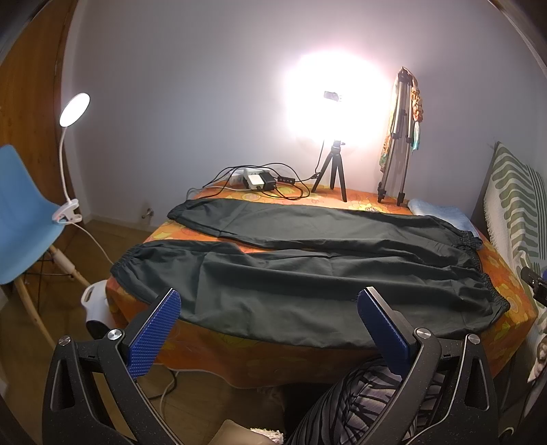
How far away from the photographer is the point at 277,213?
57.0 cm

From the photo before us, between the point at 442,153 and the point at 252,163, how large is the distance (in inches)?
31.23

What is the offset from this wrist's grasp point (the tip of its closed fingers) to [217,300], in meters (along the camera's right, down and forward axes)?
(-0.079, 0.080, 0.176)

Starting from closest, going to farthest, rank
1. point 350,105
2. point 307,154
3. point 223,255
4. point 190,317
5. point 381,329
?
point 381,329 < point 190,317 < point 223,255 < point 350,105 < point 307,154

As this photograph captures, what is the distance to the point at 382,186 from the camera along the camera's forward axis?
64.9cm

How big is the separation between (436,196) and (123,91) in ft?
5.17

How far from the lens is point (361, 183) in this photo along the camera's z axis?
0.75m

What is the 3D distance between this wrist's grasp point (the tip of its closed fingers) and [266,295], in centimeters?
20.4

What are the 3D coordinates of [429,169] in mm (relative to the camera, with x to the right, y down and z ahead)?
(644, -229, 637)

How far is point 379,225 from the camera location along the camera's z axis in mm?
526

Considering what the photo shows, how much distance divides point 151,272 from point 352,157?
28.66 inches

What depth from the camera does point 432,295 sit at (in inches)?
11.04

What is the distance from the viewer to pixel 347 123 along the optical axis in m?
0.64

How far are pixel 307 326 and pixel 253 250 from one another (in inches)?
8.26

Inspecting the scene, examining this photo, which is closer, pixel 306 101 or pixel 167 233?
pixel 167 233

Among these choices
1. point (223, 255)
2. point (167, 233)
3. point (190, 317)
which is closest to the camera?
point (190, 317)

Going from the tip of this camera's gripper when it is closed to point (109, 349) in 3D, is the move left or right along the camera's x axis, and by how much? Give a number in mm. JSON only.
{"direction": "left", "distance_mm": 60}

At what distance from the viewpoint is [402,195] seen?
63.9cm

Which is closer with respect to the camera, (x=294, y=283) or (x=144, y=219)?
(x=294, y=283)

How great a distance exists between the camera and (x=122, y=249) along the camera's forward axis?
97.2cm

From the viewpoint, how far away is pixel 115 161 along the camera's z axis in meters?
0.94

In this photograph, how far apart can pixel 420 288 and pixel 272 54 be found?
0.81 meters

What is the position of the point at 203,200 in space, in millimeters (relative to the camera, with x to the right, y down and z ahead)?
(-203, -83, 633)

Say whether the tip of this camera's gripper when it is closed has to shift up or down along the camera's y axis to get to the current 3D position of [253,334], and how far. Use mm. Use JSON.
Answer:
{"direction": "down", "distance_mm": 110}

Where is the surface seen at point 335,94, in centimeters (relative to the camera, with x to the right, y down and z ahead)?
(22.1, -43.8, 57.1)

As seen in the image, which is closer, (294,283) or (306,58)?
(294,283)

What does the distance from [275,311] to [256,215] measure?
311 millimetres
